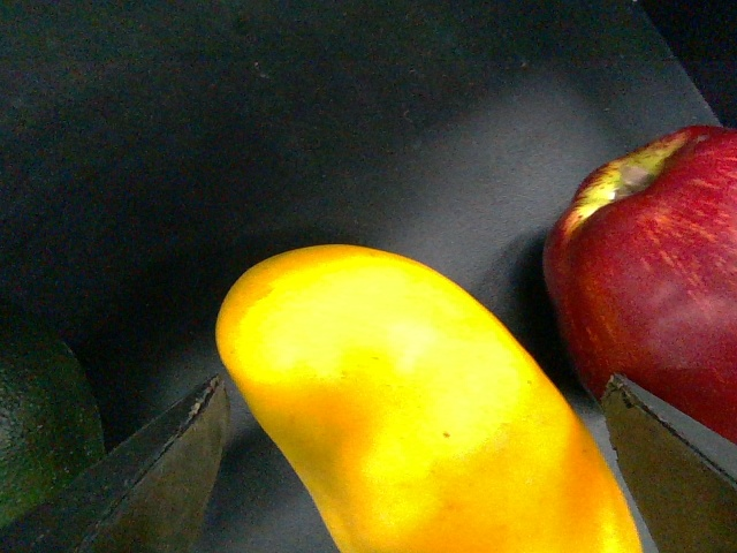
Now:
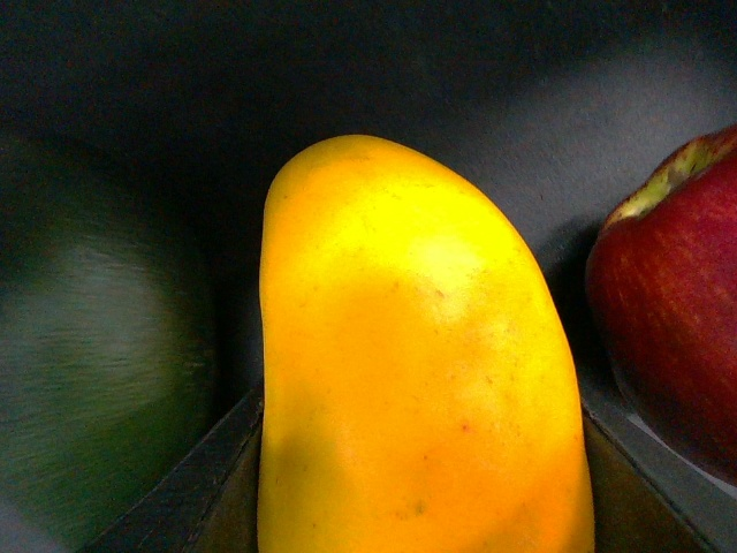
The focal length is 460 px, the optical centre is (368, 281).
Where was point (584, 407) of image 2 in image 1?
on the gripper
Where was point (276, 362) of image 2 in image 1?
moved
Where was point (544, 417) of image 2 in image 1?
moved
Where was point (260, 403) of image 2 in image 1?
on the gripper
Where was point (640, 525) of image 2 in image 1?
on the gripper
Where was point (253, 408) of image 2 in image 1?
on the gripper
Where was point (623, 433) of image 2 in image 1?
on the gripper
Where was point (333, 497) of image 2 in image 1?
out of view
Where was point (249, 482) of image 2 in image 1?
on the gripper
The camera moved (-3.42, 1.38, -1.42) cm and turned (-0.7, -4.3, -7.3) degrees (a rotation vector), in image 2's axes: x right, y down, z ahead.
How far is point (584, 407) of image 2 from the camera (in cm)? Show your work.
In image 1: it moves with the camera, so can't triangulate
Estimated depth ≈ 8.3 cm
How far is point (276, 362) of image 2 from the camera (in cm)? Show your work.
In image 1: it moved, so can't triangulate
Estimated depth ≈ 7.5 cm
